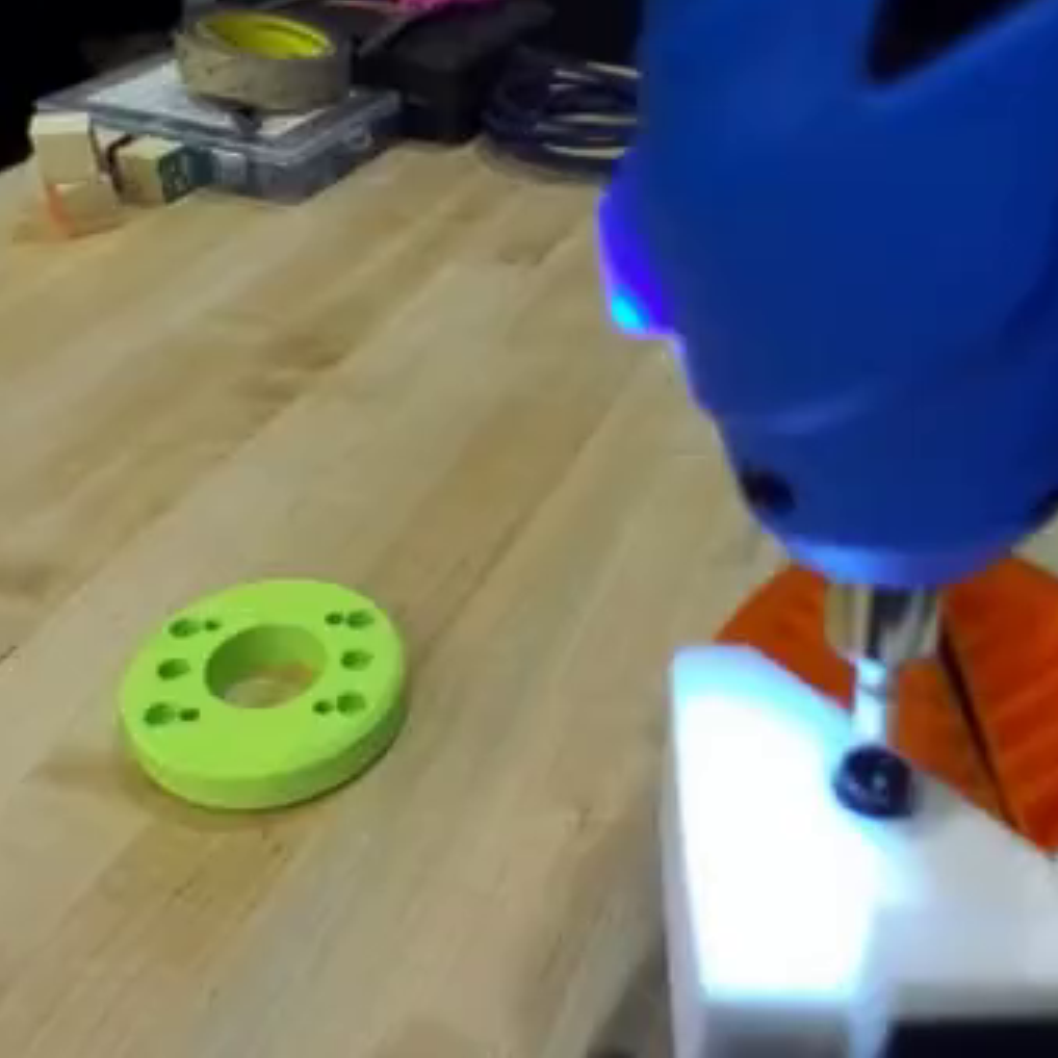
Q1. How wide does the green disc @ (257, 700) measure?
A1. 9 cm

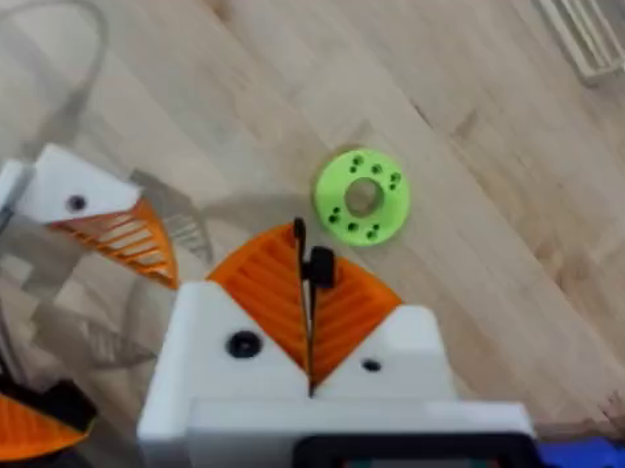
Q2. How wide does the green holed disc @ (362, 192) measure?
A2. 9 cm

